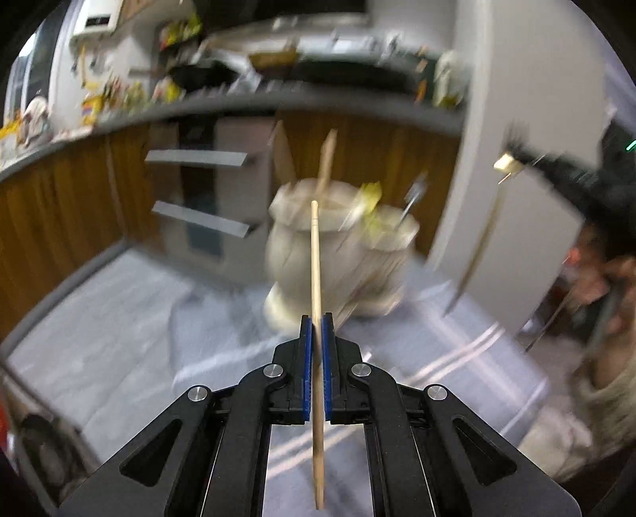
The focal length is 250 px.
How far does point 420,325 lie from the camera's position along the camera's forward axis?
30.8 cm

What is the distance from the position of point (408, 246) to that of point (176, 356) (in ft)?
0.951

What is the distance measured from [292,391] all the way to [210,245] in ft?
2.861

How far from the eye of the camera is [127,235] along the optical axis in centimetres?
111.7

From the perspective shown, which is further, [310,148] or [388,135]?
[310,148]

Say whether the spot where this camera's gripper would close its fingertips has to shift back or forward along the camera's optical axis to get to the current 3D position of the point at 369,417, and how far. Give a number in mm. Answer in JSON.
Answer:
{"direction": "back", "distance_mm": 65}

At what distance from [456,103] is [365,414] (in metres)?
0.571

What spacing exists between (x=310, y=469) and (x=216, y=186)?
75.0cm

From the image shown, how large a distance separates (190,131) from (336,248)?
2.342ft

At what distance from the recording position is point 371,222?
0.301 metres

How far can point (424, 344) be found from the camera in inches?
11.06

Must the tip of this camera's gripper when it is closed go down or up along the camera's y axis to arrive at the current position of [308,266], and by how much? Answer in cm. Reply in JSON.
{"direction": "up", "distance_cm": 3.1}

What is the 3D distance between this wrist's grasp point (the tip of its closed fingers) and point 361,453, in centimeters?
14.7

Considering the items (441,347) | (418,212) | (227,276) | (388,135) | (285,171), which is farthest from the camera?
(227,276)

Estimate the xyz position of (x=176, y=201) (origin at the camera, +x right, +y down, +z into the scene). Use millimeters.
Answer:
(-539, -232, 798)

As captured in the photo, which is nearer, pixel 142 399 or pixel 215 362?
pixel 215 362

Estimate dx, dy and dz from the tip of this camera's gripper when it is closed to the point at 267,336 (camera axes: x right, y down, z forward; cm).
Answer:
(-5.9, 5.1, 14.2)

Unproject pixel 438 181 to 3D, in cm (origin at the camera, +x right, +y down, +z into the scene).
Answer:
(26.0, -17.4, 46.5)

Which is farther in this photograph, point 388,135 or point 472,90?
point 388,135

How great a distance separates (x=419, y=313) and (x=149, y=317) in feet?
3.325

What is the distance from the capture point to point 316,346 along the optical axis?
12.0 centimetres

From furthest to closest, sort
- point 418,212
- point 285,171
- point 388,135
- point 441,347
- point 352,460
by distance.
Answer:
1. point 285,171
2. point 418,212
3. point 388,135
4. point 441,347
5. point 352,460

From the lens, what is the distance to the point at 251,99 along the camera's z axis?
48.4cm

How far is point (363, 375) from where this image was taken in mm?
75

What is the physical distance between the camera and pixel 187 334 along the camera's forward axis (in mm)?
255

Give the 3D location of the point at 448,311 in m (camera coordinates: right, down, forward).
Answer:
(0.200, 0.075, 0.335)

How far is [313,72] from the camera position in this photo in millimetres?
402
